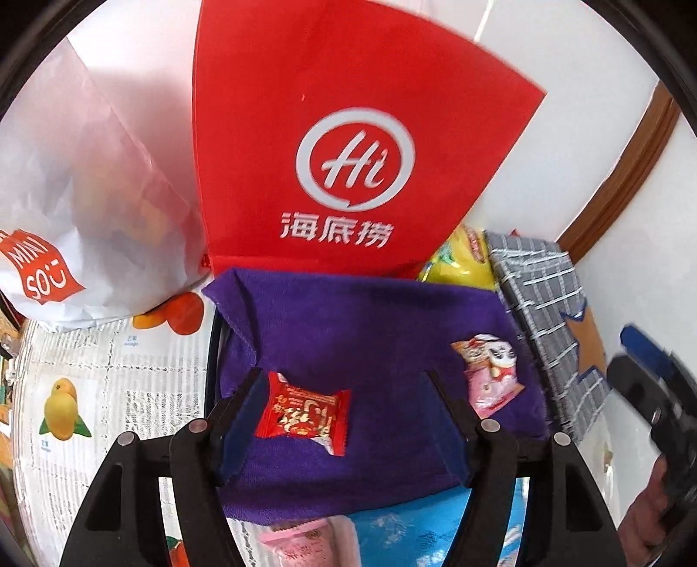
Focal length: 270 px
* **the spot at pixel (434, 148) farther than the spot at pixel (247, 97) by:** 1.8 inches
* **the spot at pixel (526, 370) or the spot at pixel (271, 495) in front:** The spot at pixel (271, 495)
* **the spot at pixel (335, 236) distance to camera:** 8.9 inches
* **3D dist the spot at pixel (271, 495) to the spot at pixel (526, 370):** 11.5 inches
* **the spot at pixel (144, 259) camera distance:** 6.9 inches
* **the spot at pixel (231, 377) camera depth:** 7.5 inches
